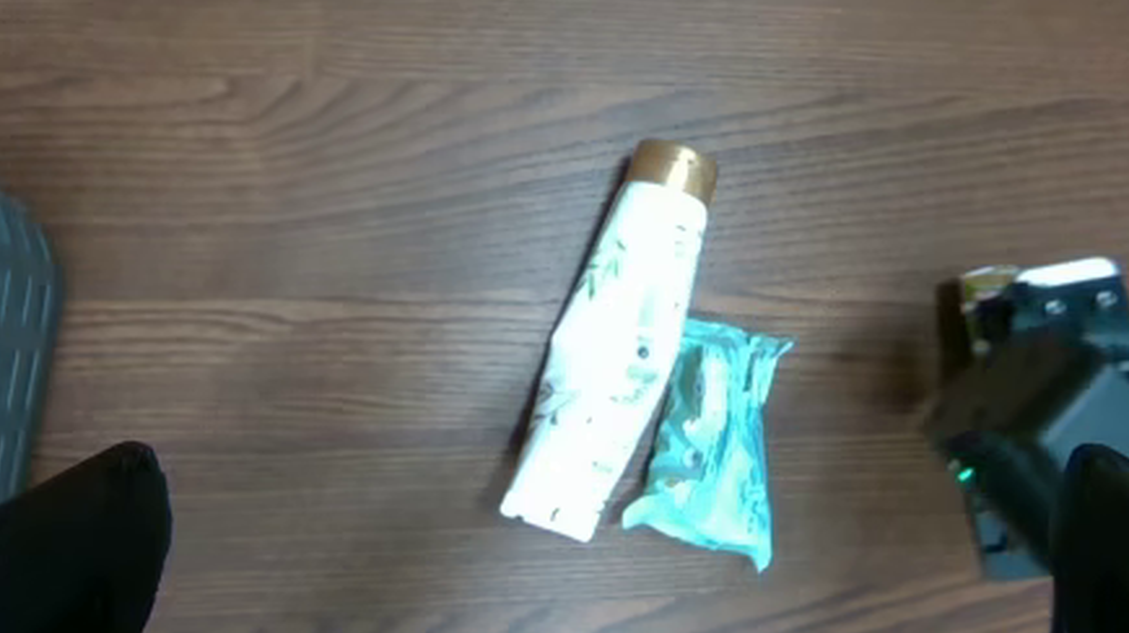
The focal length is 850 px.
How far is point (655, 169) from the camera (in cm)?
45.2
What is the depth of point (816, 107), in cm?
51.7
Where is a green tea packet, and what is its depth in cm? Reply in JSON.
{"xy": [704, 504], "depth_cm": 42.5}
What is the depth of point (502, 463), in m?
0.45
